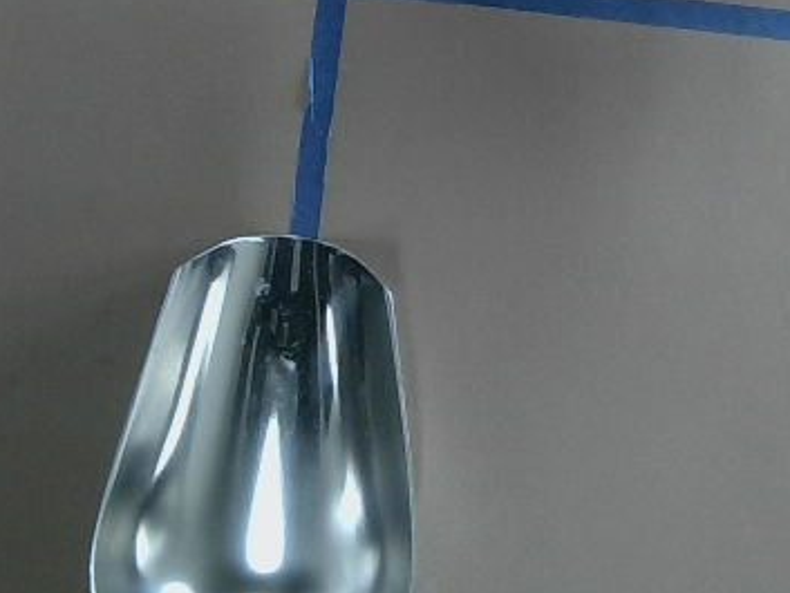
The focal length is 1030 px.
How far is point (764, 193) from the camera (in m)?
0.35
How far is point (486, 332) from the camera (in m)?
0.35
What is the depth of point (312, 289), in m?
0.34
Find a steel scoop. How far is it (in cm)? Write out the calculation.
Position in the image: (251, 560)
Edges: (120, 450), (411, 523)
Size in pixels = sqrt((411 - 120)^2 + (523 - 450)^2) = 300 px
Real size: about 9.5 cm
Distance = focal length * real size / size in pixels = 1030 * 9.5 / 300 = 32.6 cm
